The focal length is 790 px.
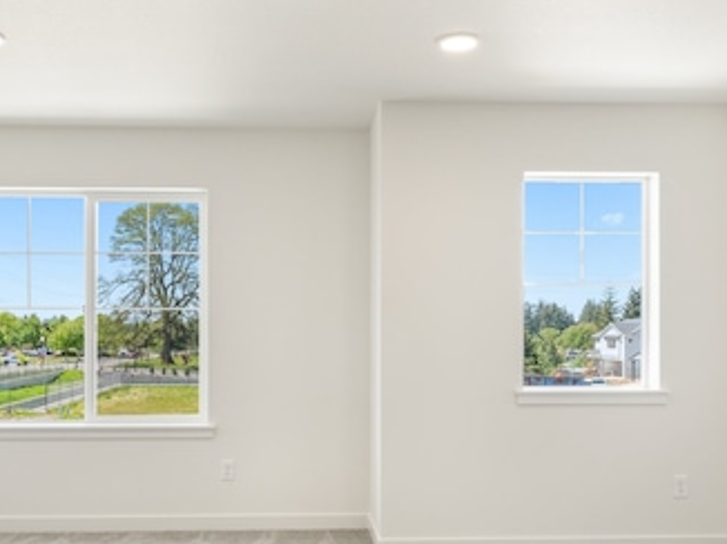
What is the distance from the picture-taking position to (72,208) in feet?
16.4

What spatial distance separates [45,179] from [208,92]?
1368mm

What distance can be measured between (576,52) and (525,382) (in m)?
1.79

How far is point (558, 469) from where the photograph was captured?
14.3 ft

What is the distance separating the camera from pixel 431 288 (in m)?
4.36

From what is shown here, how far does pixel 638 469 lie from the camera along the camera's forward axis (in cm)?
440

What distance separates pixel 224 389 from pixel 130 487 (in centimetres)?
83

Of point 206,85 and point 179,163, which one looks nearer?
point 206,85

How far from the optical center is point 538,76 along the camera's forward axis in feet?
13.3

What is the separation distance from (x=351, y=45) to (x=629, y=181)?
2024 mm

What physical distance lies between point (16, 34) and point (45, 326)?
6.97ft

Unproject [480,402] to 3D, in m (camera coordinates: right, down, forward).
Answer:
(0.64, 0.73, 4.34)

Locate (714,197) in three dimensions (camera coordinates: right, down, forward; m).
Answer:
(1.96, -0.40, 4.57)

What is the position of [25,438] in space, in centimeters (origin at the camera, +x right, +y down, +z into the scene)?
(-206, 102, 468)

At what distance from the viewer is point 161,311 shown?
4971 millimetres

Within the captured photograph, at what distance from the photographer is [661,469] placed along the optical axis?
14.4ft

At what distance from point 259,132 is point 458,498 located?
250 cm

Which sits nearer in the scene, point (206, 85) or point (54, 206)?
point (206, 85)

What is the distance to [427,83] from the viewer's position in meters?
4.12

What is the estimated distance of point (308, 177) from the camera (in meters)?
4.97
